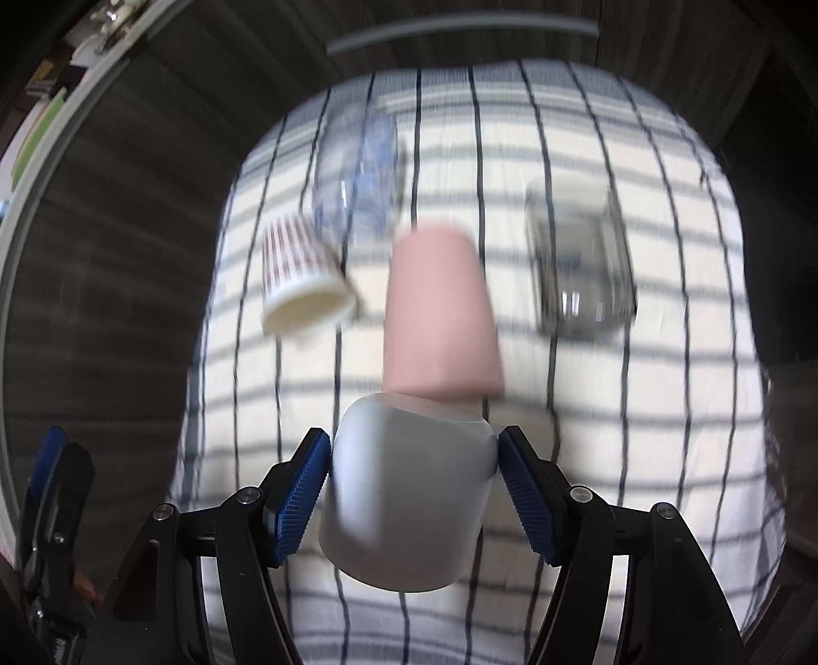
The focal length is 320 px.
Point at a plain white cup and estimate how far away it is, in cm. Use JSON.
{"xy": [413, 469], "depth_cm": 9.6}
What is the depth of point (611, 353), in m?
0.20
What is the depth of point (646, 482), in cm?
17.7
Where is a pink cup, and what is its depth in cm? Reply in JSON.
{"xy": [441, 352], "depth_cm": 16.2}
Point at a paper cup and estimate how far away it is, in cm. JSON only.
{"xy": [305, 289], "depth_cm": 19.8}
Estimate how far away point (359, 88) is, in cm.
29.6
